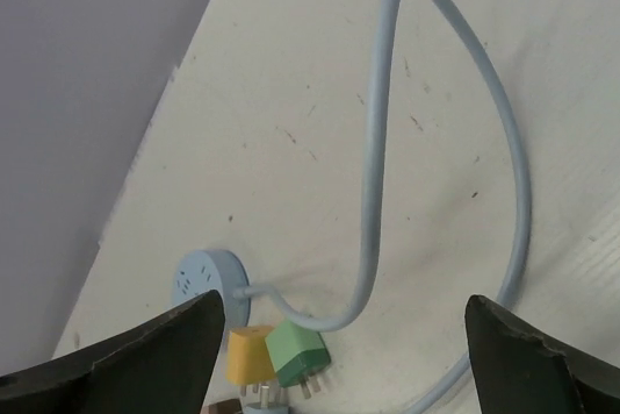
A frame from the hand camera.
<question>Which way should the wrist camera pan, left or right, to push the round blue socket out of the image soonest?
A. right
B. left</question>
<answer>A.</answer>
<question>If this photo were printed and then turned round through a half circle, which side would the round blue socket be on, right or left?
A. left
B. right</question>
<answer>B.</answer>
